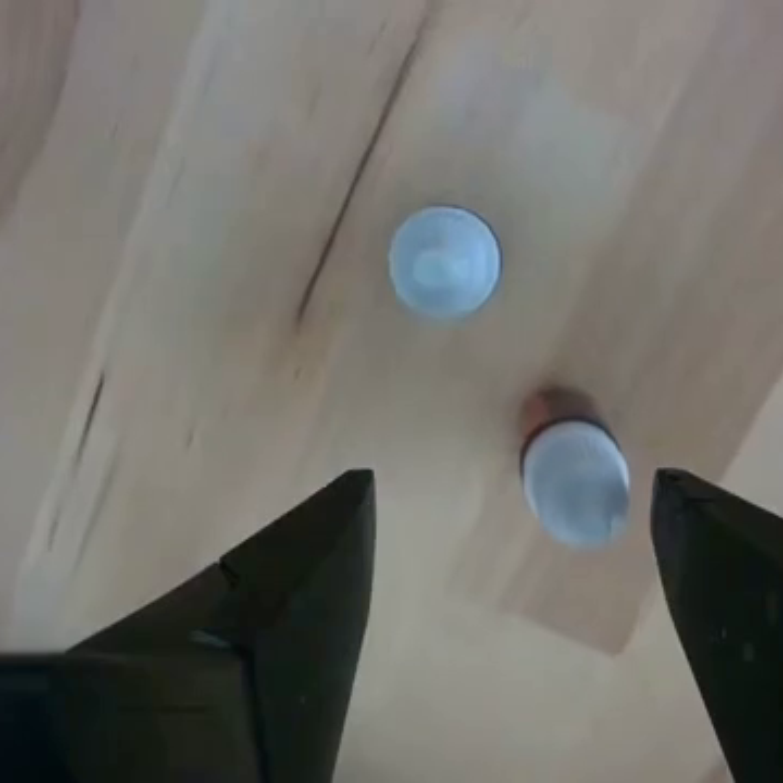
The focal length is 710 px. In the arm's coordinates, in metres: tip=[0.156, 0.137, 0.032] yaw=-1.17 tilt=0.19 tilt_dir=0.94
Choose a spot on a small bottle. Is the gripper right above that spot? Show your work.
Small bottle: at (575, 466)
Where the gripper would land: (530, 499)
Offset right in the picture ≈ 0.008 m
Offset up in the picture ≈ 0.005 m
Picture right, in the arm's axes = (cos(yaw), sin(yaw)) = (cos(-1.17), sin(-1.17)) = (0.390, -0.921)
Picture up, in the arm's axes = (-sin(yaw), cos(yaw)) = (0.921, 0.390)
Move = offset right * picture right + offset up * picture up = 0.008 * (0.390, -0.921) + 0.005 * (0.921, 0.390) = (0.008, -0.005) m
Goal = tip + move = (0.156, 0.137) + (0.008, -0.005) = (0.164, 0.132) m
Length of the move = sqrt(0.008^2 + (-0.005)^2) = 0.009 m
Lined up (within 0.02 m)? 0.009 < 0.02, so yes
